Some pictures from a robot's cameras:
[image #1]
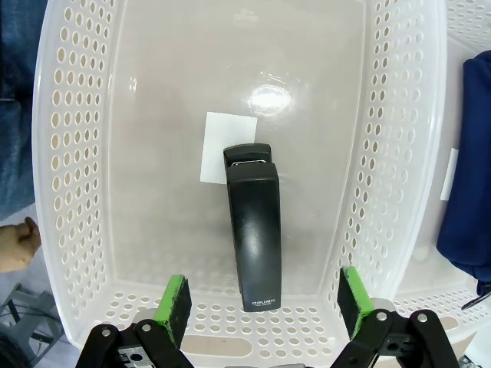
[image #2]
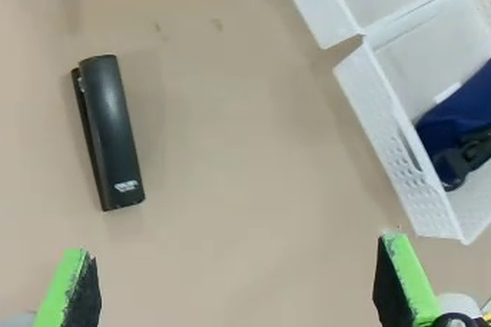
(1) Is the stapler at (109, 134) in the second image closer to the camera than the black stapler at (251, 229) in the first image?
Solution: nope
